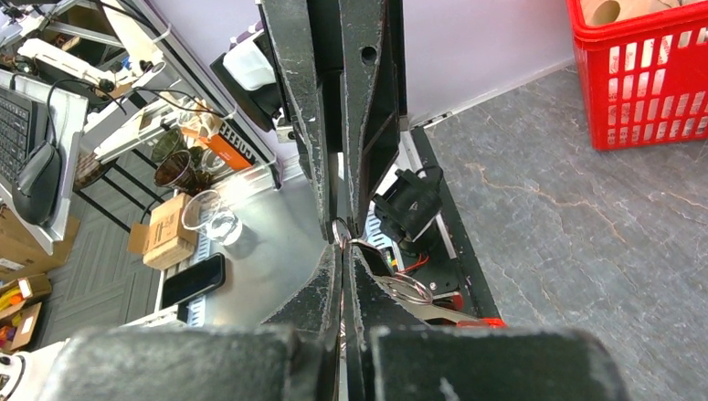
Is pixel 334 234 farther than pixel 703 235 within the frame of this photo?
No

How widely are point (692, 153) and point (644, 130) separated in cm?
7.6

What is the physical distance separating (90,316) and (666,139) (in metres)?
2.476

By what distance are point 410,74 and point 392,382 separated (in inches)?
30.71

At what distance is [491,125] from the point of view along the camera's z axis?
27.94 inches

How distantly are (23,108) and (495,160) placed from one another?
700mm

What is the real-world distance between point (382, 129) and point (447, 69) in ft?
2.032

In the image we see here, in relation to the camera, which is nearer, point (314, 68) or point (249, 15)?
point (314, 68)

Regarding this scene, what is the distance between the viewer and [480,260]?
57.6cm

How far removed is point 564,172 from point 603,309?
0.215 meters

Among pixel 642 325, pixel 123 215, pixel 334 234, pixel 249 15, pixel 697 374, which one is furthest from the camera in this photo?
pixel 123 215

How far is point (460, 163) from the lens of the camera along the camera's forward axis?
69.0cm

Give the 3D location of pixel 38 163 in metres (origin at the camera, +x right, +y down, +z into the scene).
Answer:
(-0.377, -0.044, 0.462)

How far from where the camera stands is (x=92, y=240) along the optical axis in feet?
8.124

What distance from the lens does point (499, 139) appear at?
0.685 metres

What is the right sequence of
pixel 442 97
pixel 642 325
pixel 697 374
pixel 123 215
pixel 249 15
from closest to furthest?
pixel 697 374 < pixel 642 325 < pixel 249 15 < pixel 442 97 < pixel 123 215

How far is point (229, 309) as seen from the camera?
27.69 inches

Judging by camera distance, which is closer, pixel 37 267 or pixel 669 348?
pixel 669 348

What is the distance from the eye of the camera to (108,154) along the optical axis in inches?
47.05

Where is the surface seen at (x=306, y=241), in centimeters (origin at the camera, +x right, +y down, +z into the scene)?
(-8.7, 7.6, 72.4)

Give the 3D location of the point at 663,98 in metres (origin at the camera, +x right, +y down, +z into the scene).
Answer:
(0.379, -0.125, 0.485)

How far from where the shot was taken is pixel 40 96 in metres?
0.520

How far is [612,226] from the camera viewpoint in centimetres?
52.9
